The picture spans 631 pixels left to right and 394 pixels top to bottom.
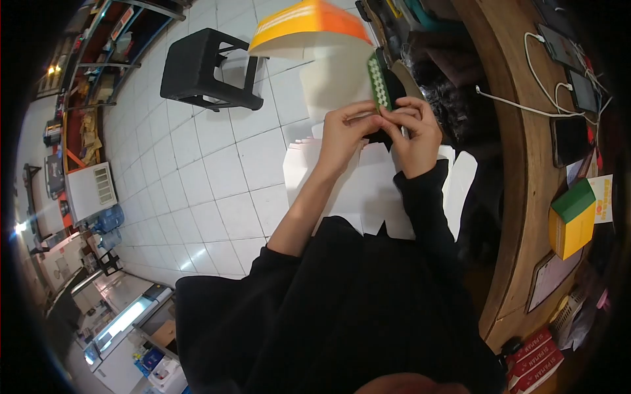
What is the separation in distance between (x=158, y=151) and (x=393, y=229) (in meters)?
1.758

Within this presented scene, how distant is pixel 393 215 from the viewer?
1.141 ft

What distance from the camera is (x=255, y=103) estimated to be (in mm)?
946

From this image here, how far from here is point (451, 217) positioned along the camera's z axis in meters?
0.292

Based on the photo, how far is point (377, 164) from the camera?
0.318 m

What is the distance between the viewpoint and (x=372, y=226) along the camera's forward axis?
0.366 m

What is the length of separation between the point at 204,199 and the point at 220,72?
0.858 meters

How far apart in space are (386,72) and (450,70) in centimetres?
30.5

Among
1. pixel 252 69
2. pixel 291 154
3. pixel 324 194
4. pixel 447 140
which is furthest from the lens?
pixel 252 69

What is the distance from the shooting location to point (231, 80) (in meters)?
0.941

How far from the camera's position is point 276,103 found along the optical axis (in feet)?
3.164

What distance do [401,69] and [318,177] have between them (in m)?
0.507

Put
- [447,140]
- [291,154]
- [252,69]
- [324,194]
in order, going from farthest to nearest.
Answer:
[252,69] → [447,140] → [291,154] → [324,194]

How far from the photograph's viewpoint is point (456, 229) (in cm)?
29.3

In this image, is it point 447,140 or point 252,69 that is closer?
point 447,140

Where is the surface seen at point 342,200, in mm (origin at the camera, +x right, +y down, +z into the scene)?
(37, 4, 364)

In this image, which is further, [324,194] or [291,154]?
[291,154]

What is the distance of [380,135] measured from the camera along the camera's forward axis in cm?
29.5

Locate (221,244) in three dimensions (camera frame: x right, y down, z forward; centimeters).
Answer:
(-72.7, 33.6, 130.8)

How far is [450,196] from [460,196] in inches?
0.71

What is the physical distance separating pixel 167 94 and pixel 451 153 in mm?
972

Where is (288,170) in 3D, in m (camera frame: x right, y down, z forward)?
(-0.060, -0.050, 0.356)
